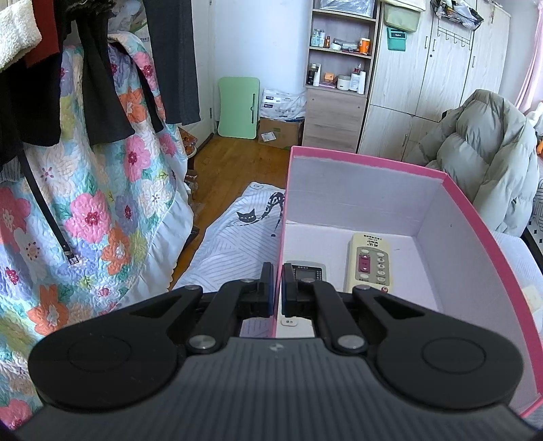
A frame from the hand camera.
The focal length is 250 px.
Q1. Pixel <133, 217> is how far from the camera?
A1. 0.832 m.

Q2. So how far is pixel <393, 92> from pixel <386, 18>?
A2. 0.567 m.

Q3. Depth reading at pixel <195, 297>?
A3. 0.084 m.

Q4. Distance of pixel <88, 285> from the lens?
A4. 0.628 m.

